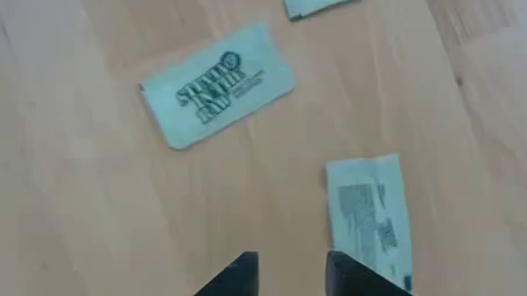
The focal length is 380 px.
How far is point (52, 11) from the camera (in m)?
0.16
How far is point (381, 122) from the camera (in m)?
0.17
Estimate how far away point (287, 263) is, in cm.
16.8
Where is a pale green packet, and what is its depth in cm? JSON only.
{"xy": [235, 76], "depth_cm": 16.6}
